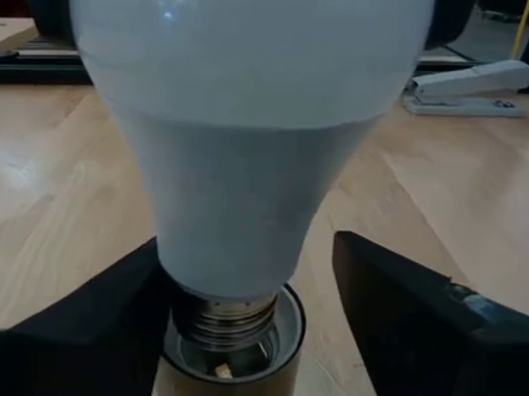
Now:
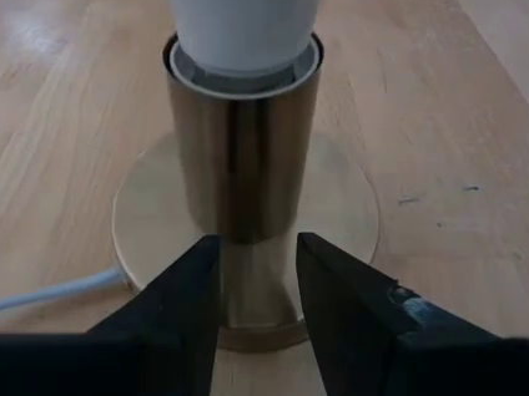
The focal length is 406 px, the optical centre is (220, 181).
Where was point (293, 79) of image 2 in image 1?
moved
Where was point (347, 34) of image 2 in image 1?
hidden
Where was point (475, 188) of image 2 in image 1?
hidden
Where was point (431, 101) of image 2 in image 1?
hidden
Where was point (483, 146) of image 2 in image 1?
hidden
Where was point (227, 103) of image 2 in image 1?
moved
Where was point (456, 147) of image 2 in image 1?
hidden
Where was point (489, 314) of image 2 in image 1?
out of view
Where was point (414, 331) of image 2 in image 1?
on the gripper
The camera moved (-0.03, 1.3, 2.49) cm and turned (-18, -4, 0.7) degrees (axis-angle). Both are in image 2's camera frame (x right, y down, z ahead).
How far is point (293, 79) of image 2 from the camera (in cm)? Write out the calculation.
Same point in image 1: it moved, so can't triangulate
Depth ≈ 9.0 cm
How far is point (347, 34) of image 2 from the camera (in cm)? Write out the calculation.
Same point in image 1: hidden, so can't triangulate
Depth ≈ 24.7 cm
